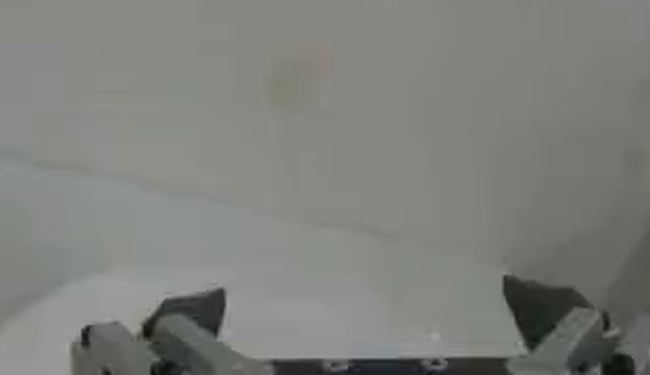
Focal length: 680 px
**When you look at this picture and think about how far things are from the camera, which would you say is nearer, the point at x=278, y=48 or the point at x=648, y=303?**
The point at x=278, y=48 is nearer.

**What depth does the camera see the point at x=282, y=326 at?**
Depth: 49 centimeters.

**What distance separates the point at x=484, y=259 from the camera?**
Maybe 74 centimeters.

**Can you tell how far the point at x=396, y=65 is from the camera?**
The point at x=396, y=65 sits about 68 centimeters away.

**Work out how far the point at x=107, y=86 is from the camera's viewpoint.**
Estimated at 67 centimeters.

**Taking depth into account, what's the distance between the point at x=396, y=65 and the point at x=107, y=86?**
Just about 29 centimeters.

